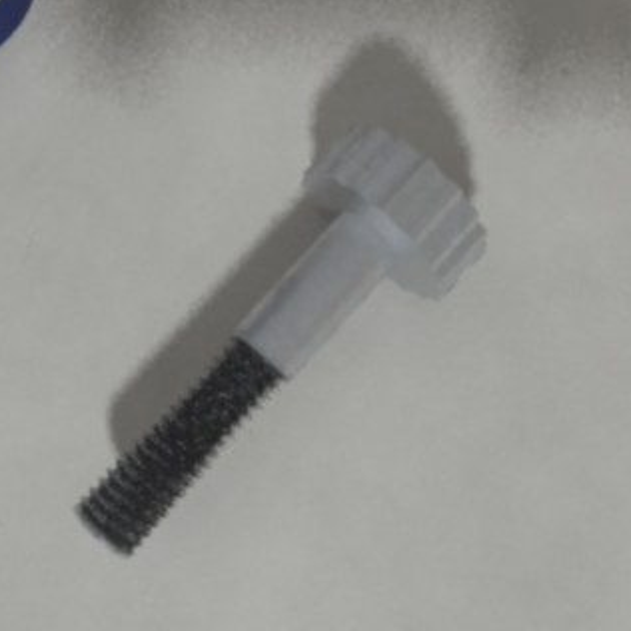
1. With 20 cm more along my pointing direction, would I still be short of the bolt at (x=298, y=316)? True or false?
false
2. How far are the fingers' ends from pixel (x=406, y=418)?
13.7 cm
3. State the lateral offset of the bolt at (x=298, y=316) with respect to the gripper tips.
right 1.7 cm
